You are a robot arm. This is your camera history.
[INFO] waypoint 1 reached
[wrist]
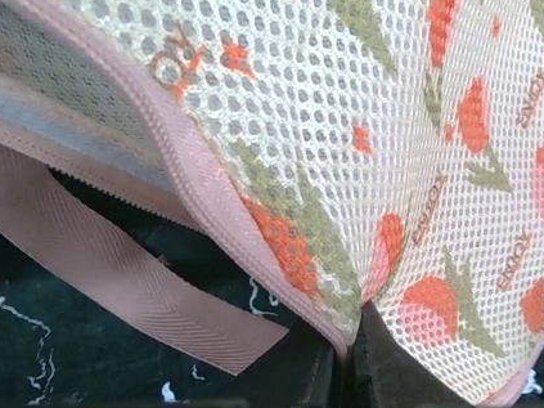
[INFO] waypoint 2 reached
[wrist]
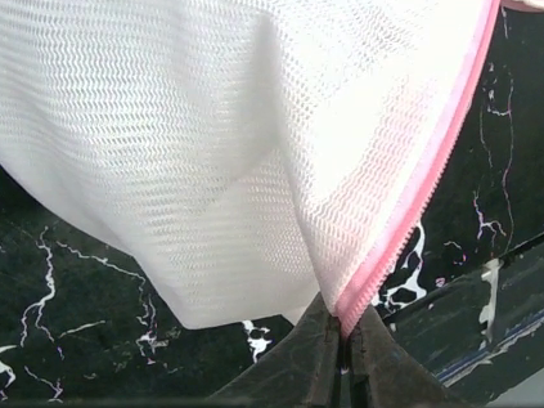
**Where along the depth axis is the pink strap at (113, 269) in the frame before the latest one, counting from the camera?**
Measured from the camera, the pink strap at (113, 269) in the frame before the latest one is 17.5 cm away.

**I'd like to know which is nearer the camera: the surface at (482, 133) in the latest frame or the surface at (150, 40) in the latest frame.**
Depth-wise, of the surface at (482, 133) in the latest frame and the surface at (150, 40) in the latest frame, the nearer is the surface at (150, 40) in the latest frame.

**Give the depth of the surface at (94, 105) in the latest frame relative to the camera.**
The surface at (94, 105) in the latest frame has a depth from the camera of 13.3 cm.

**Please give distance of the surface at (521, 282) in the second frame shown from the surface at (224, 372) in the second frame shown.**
A straight line from the surface at (521, 282) in the second frame shown to the surface at (224, 372) in the second frame shown would be 20.0 cm long.

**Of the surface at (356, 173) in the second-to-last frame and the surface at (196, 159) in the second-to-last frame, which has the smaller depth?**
Between the surface at (356, 173) in the second-to-last frame and the surface at (196, 159) in the second-to-last frame, the one closer to the camera is the surface at (196, 159) in the second-to-last frame.

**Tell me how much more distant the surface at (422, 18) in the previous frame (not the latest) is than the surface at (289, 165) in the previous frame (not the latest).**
The additional distance from the camera to the surface at (422, 18) in the previous frame (not the latest), beyond the surface at (289, 165) in the previous frame (not the latest), is 2.6 cm.

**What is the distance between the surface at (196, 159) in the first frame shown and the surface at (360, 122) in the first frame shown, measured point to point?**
As the crow flies, the surface at (196, 159) in the first frame shown to the surface at (360, 122) in the first frame shown is 4.1 cm.

